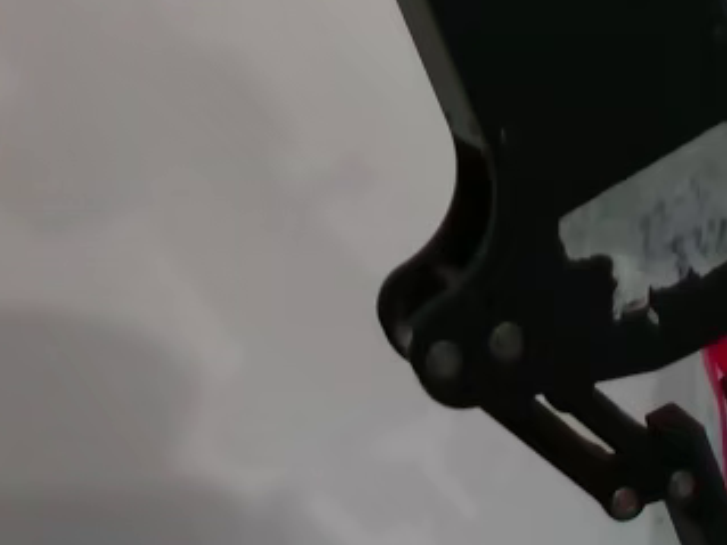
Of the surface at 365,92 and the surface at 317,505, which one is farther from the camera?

the surface at 365,92

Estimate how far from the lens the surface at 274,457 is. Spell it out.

thirty-eight centimetres

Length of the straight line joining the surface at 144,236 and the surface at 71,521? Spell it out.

ten centimetres

